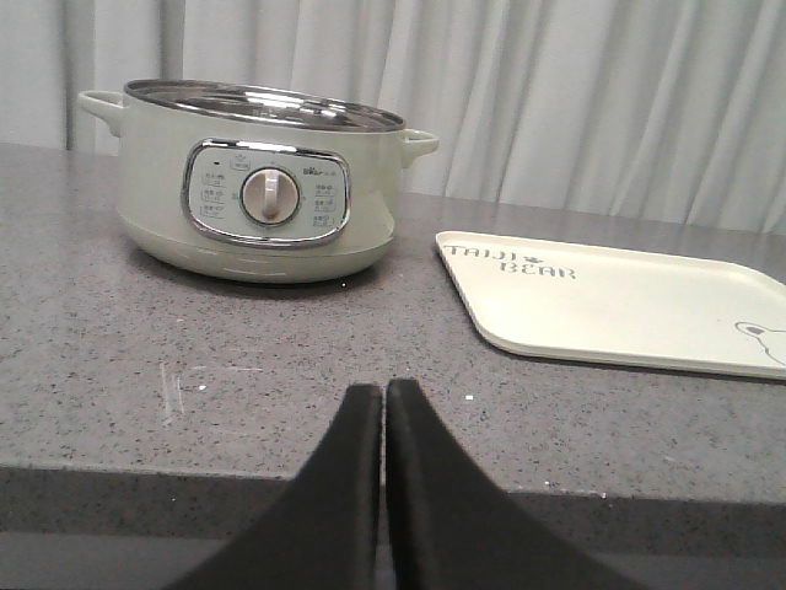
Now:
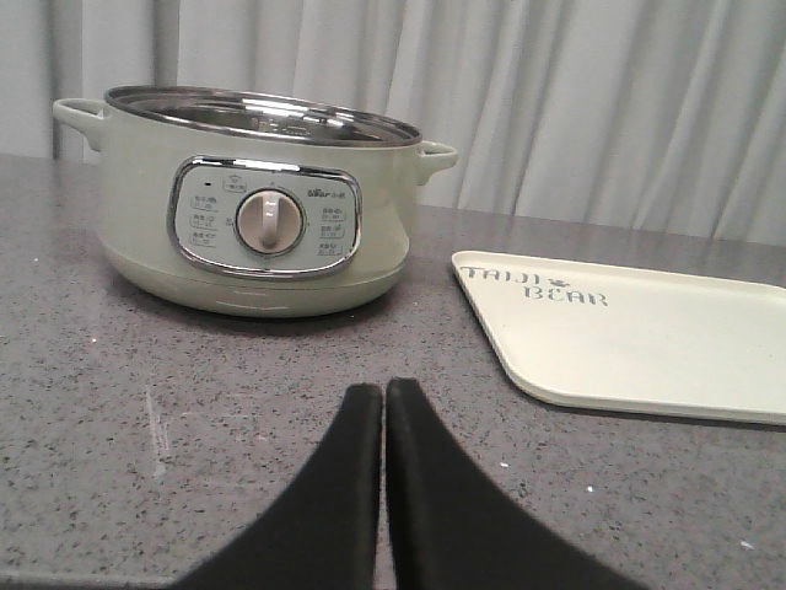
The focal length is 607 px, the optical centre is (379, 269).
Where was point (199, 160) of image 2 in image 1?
[209, 142]
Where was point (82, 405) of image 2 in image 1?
[112, 348]
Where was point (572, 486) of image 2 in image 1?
[526, 414]
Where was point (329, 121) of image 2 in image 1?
[323, 111]
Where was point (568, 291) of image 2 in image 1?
[540, 267]
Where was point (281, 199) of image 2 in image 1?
[280, 176]
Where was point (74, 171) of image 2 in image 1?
[87, 161]
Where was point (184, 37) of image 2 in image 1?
[189, 36]
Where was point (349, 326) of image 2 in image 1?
[340, 292]
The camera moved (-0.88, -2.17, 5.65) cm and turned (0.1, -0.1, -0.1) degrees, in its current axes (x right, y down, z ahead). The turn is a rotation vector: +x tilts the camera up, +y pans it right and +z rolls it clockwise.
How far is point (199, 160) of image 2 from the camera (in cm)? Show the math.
Same point in image 1: (209, 142)
Lens distortion: small
With the camera's turn undone = (209, 142) rotated by (-0.1, 0.1, 0.1) degrees = (210, 143)
Shift in y = 143 - 160 = -17 px
Pixels from centre = 143 - 269 = -126 px
Depth = (focal length * move down - pixels from centre * move ahead) / shift = (607 * (-2.17) - (-126) * 5.65) / (-17) = (-1317.19 - (-711.9)) / (-17) = -605.29 / (-17) = 35.6 cm
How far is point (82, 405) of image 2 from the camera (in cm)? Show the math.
Same point in image 1: (112, 348)
Lens distortion: small
With the camera's turn undone = (112, 348) rotated by (-0.1, 0.1, 0.1) degrees = (113, 349)
Shift in y = 349 - 405 = -56 px
Pixels from centre = 349 - 269 = 80 px
Depth = (focal length * move down - pixels from centre * move ahead) / shift = (607 * (-2.17) - 80 * 5.65) / (-56) = (-1317.19 - 452) / (-56) = -1769.19 / (-56) = 31.6 cm
